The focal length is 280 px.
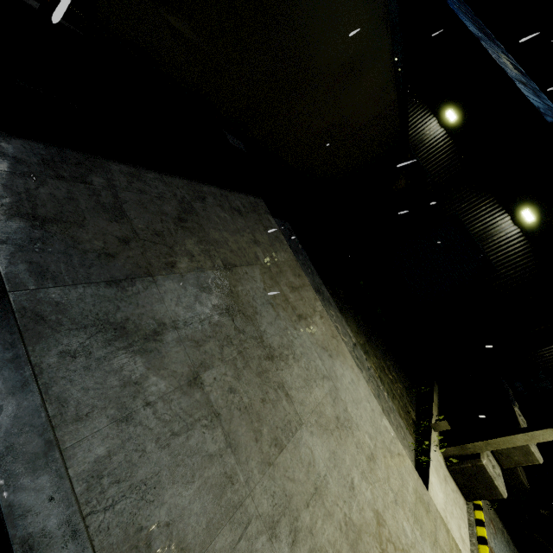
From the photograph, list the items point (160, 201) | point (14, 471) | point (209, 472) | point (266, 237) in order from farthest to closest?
point (266, 237)
point (160, 201)
point (209, 472)
point (14, 471)

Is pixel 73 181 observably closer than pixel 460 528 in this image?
Yes

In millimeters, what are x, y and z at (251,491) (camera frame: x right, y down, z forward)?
(-248, 2160, 2781)

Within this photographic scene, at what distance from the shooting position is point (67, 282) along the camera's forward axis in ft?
8.18

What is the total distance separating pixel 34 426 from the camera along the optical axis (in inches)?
73.1

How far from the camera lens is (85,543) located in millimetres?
1760

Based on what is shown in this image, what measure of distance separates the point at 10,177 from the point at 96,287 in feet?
4.20

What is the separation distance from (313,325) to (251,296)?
165cm

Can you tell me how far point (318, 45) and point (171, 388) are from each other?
15.0 ft

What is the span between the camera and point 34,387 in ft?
6.43

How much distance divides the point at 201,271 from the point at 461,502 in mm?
8670

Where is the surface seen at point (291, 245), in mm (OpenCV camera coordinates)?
(445, -903, 8141)

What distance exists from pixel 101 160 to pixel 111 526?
12.3ft

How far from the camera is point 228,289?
4.09 meters

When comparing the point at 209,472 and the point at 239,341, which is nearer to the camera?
the point at 209,472

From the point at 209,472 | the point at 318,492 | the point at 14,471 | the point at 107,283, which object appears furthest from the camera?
the point at 318,492

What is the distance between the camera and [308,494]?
327 centimetres

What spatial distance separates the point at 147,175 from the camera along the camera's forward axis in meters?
4.03

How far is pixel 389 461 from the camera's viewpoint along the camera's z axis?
16.3 feet

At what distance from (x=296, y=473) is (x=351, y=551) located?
115cm

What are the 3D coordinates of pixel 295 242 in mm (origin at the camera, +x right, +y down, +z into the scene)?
(605, -1062, 8602)

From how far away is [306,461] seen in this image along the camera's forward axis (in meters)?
3.51
